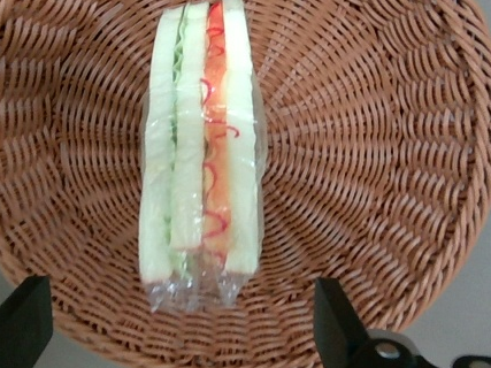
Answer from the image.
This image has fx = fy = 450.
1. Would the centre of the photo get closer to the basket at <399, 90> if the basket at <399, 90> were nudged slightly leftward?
yes
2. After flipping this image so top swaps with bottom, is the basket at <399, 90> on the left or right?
right
